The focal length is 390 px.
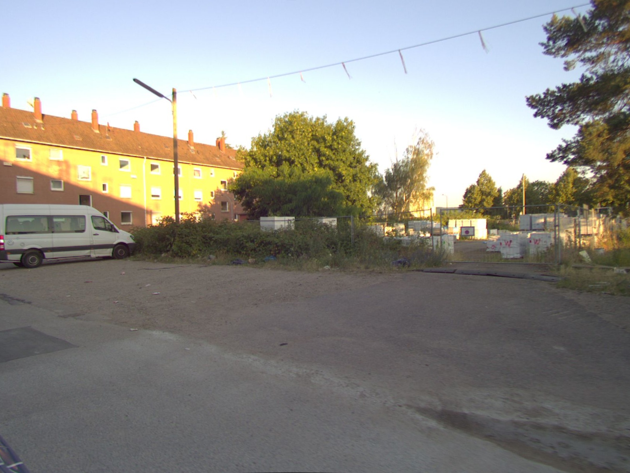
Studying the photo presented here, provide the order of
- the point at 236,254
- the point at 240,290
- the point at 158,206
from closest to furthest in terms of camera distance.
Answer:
the point at 240,290 < the point at 236,254 < the point at 158,206

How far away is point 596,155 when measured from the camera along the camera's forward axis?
65.1ft

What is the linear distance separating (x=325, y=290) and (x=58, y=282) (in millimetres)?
8010

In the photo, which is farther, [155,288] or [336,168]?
[336,168]

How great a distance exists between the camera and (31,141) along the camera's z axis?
33799 millimetres

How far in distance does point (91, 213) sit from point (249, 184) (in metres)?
12.0

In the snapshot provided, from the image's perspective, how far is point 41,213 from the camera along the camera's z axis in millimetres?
16764

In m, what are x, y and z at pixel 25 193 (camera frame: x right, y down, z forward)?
(-25.91, -3.71, 33.77)

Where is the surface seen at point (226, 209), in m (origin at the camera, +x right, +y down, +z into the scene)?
(-9.87, -2.94, 43.52)

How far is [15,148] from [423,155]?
43460mm

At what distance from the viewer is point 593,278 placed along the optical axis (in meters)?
9.19

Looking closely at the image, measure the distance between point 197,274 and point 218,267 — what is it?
71.9 inches

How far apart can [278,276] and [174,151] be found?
41.8m

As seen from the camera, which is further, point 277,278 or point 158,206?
point 158,206

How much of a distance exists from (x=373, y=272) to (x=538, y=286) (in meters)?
4.07

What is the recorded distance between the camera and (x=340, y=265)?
12.7 meters

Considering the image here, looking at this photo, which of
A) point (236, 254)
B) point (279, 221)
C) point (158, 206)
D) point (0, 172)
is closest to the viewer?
point (236, 254)

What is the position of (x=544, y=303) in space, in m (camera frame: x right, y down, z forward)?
(4.01, 1.14, 7.12)

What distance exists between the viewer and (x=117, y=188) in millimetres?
40563

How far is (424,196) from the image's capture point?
51.3 meters

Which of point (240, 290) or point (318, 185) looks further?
point (318, 185)

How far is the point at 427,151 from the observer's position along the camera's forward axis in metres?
51.4

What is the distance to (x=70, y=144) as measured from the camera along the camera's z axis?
36.7 meters
